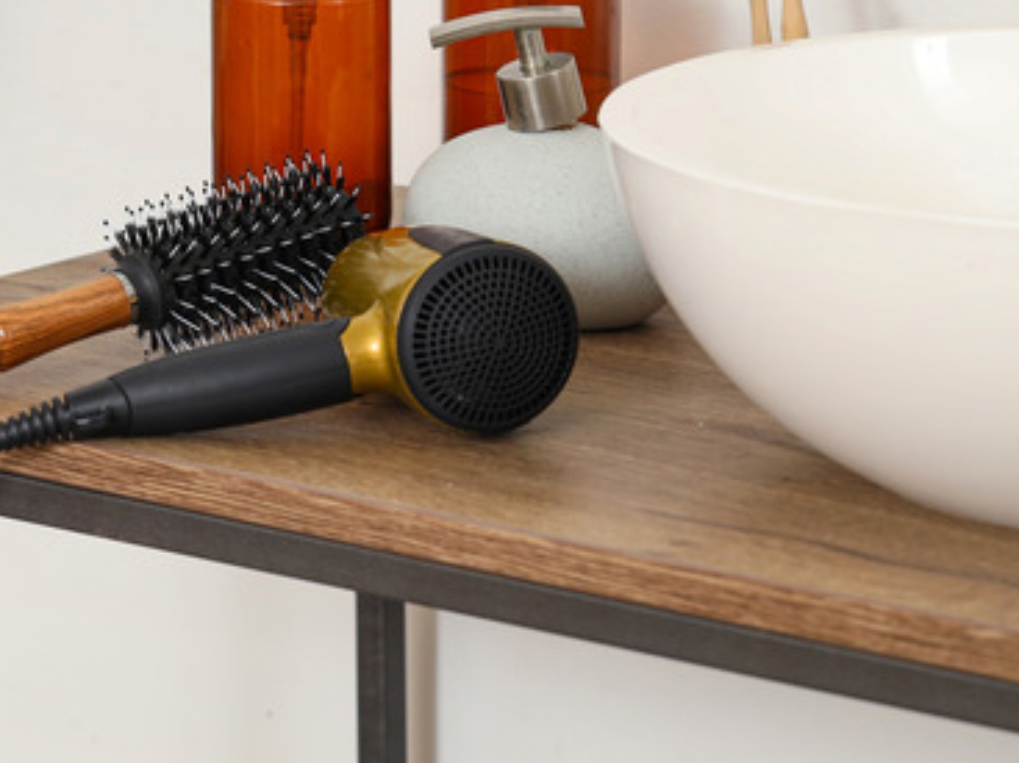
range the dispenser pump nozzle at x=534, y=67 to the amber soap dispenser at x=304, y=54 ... 0.11m.
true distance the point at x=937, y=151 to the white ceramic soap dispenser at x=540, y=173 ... 0.16m.
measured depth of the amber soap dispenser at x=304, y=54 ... 1.48m.
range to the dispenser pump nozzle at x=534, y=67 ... 1.43m.
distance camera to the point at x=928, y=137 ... 1.37m.
